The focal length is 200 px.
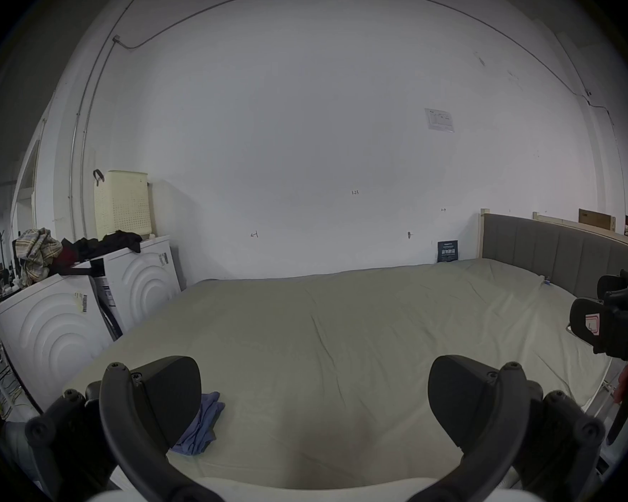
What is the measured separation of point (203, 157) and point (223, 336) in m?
1.16

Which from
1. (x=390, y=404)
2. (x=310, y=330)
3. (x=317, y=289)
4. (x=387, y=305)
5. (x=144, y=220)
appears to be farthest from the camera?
(x=144, y=220)

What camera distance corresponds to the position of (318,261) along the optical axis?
1.26 m

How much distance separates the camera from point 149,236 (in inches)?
45.32

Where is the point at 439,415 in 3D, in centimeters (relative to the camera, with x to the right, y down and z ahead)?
(5.5, 7.1, 5.7)

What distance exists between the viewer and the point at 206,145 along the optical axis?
3.707 feet

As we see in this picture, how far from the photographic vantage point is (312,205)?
1194 mm

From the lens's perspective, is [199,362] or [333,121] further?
[333,121]

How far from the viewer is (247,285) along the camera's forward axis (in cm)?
108.3

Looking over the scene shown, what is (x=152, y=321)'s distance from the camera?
2.250ft

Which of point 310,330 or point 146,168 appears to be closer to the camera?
point 310,330

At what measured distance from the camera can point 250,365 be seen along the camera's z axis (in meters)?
0.47

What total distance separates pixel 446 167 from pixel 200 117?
1.73 m

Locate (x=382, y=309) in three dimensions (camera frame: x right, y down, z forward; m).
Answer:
(0.248, 0.214, 0.690)

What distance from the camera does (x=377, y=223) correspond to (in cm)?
120.0

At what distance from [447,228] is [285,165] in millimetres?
1139

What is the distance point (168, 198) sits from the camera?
120.9 cm

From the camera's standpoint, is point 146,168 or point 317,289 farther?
point 146,168

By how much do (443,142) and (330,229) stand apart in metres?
1.01

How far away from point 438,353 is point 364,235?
871mm

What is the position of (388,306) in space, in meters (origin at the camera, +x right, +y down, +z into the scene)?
(0.280, 0.207, 0.708)

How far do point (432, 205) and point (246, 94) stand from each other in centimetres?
144.0

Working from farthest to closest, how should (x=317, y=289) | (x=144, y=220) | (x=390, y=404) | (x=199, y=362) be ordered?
(x=144, y=220) → (x=317, y=289) → (x=199, y=362) → (x=390, y=404)
